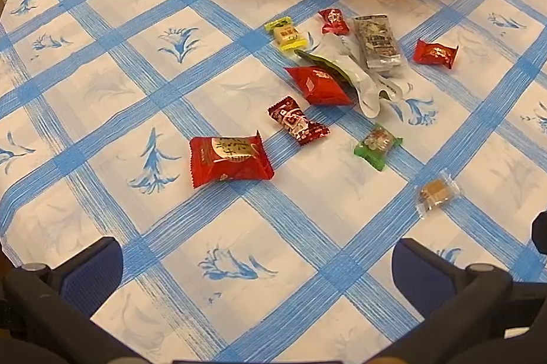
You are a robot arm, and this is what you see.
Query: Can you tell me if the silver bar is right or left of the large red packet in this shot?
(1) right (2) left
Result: (1) right
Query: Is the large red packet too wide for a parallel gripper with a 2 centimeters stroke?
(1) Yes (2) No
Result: (1) Yes
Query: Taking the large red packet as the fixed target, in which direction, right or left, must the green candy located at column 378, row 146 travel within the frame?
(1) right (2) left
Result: (2) left
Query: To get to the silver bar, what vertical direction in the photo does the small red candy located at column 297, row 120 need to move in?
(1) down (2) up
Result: (2) up
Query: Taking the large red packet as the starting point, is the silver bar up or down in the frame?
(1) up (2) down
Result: (1) up
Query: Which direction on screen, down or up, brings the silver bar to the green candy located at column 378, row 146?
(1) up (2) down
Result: (2) down
